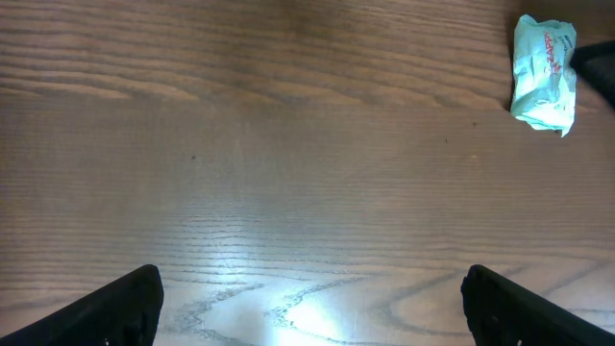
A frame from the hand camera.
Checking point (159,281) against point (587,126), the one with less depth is point (159,281).
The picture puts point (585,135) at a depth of 0.36 m.
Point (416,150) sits 0.33 m from the camera.
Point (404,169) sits 0.33 m from the camera.
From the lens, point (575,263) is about 0.37 m away.
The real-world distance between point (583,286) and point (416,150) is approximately 0.27 m.
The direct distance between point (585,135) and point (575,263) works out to 0.15 m.
